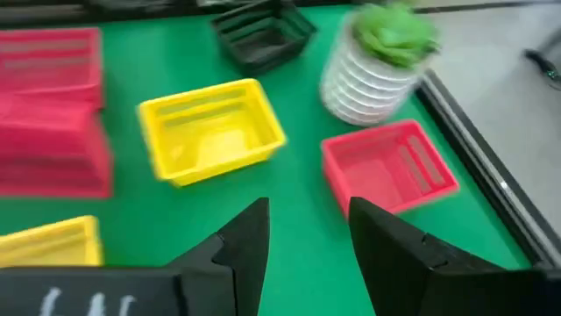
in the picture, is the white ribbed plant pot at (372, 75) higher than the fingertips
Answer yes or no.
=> Yes
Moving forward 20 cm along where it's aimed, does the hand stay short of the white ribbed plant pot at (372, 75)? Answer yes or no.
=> Yes
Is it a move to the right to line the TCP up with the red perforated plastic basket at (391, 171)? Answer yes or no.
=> Yes
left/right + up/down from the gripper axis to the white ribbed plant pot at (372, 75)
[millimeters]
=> right by 103, up by 30
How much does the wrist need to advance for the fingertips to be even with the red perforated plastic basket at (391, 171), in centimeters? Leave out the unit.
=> 28.5
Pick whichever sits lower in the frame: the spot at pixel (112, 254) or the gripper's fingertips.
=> The spot at pixel (112, 254)
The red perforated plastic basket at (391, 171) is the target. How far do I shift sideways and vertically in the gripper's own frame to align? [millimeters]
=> right by 149, down by 106
